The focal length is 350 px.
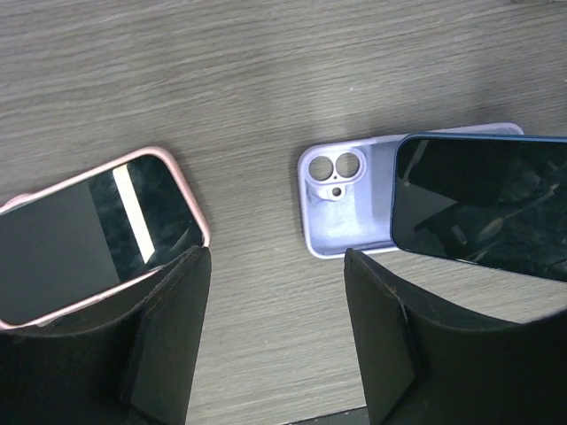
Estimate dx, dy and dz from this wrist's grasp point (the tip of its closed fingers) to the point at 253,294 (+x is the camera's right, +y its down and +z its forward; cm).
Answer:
(-1.8, 3.9, 9.9)

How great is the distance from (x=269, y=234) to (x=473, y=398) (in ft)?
0.607

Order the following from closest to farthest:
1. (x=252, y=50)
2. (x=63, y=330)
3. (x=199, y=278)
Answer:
(x=63, y=330)
(x=199, y=278)
(x=252, y=50)

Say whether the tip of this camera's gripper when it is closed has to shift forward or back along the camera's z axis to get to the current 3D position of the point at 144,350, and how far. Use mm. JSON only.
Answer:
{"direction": "back", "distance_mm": 69}

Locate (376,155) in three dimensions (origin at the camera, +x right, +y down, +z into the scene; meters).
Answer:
(0.060, -0.039, 0.227)

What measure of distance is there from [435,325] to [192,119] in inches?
7.30

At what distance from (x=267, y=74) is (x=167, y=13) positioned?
0.065 metres

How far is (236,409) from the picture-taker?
27.5 cm

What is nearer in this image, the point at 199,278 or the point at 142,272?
the point at 199,278

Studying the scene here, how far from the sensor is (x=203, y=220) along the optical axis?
0.721 feet

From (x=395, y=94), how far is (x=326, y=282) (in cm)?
13.5

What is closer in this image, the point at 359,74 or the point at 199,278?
the point at 199,278

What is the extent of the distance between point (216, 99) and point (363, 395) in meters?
0.254

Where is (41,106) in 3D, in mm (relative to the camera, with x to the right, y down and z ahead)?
(-142, -63, 200)

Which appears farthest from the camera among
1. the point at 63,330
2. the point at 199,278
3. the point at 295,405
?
the point at 295,405

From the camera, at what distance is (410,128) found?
0.226m

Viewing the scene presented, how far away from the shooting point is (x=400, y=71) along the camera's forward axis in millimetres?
216

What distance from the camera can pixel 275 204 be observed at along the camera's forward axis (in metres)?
0.231

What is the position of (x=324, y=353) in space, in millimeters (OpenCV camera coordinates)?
(31, 108, 269)

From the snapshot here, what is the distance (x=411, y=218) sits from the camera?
206 millimetres

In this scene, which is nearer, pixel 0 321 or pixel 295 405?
pixel 0 321

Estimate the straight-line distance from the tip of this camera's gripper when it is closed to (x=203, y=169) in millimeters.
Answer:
97

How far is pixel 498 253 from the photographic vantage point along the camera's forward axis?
0.189m

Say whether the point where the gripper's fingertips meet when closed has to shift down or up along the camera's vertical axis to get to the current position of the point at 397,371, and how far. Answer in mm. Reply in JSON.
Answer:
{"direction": "down", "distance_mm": 21}

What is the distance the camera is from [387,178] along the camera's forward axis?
0.232m

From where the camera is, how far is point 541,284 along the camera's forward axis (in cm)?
27.1

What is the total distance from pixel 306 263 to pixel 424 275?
9.1cm
